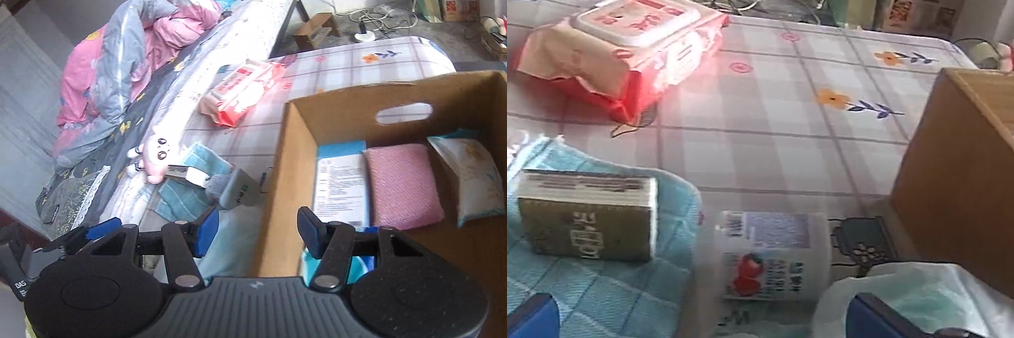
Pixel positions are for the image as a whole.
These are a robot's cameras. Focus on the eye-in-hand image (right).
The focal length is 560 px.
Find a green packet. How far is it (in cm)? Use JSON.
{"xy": [589, 216], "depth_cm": 29.4}
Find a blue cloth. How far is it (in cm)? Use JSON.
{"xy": [578, 291], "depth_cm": 30.5}
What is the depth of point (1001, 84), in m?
0.371
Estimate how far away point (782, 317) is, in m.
0.313
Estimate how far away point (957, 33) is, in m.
1.779
